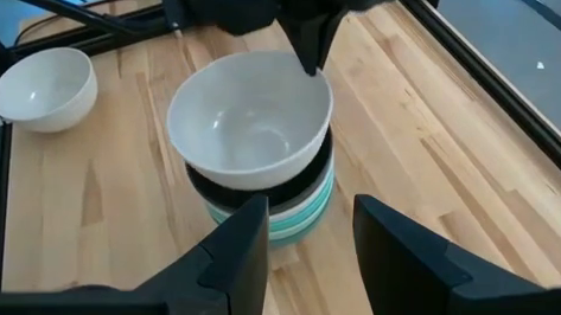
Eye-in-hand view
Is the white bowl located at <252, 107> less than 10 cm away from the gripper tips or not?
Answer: no
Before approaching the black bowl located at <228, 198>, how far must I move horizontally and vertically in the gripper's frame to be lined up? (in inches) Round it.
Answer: 2 in to the left, then 4 in down
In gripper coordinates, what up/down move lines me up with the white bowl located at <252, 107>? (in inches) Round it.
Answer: 2 in down
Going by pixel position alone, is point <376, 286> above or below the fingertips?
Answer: below
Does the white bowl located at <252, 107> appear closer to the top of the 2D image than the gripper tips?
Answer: yes
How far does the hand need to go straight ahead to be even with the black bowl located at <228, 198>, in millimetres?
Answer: 210 mm
